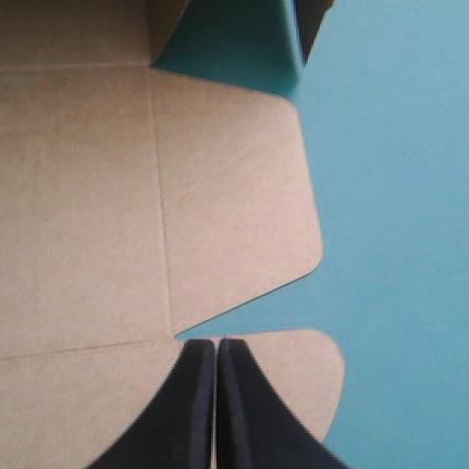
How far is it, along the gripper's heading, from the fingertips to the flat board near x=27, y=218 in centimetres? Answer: 18.8 centimetres
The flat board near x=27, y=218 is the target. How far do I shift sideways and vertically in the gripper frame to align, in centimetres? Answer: 10.6 centimetres to the left; 2.6 centimetres down
